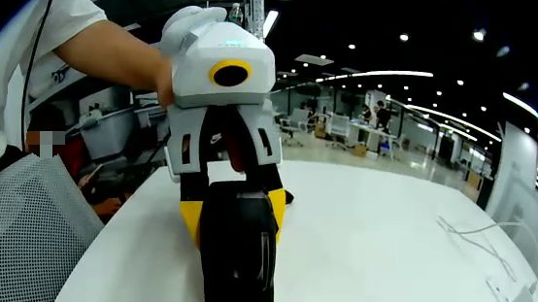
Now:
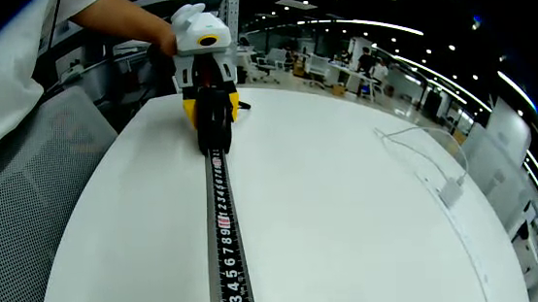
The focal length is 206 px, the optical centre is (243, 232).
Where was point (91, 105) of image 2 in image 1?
[65, 175]
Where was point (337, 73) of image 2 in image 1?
[357, 131]
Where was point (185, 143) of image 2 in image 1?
[184, 276]
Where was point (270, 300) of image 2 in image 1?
out of view
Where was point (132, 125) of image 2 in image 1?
[122, 212]
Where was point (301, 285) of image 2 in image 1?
out of view
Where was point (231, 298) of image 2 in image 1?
out of view
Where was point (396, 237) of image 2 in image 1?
out of view
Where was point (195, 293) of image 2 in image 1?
out of view
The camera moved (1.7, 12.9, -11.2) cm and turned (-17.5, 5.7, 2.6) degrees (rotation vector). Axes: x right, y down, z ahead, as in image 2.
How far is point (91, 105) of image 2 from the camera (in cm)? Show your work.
Same point in image 1: (65, 175)
Lens distortion: too large to triangulate
Depth by eye ≈ 26.7 cm
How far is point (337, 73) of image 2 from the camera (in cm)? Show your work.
Same point in image 1: (357, 131)
Lens distortion: too large to triangulate
Depth by eye ≈ 296.1 cm
